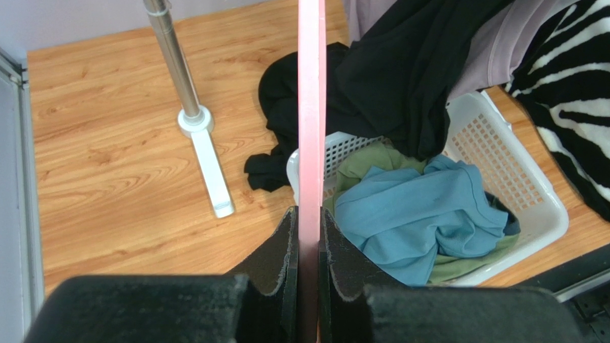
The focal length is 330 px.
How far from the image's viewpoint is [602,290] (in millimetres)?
513

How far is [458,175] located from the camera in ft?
1.364

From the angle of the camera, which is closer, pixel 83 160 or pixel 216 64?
pixel 83 160

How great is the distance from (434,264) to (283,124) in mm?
321

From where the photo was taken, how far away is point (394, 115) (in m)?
0.460

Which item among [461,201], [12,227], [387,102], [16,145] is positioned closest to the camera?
[461,201]

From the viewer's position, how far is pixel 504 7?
1.086 feet

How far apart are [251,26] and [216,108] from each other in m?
0.213

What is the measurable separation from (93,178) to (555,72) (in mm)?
833

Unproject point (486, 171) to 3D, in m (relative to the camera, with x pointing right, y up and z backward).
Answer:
(0.308, 0.000, -0.549)

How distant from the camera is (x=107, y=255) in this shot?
51.2 centimetres

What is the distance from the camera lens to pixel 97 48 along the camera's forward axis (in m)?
0.658

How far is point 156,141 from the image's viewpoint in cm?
58.8

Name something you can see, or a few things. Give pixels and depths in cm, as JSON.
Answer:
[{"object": "white basket", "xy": [516, 177], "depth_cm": 50.5}, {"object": "blue garment", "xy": [417, 215], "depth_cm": 40.0}]

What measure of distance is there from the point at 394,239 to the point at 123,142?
485mm

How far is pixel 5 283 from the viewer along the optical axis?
47.9 cm

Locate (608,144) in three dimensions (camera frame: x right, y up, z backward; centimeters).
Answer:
(50.7, 4.5, -53.5)
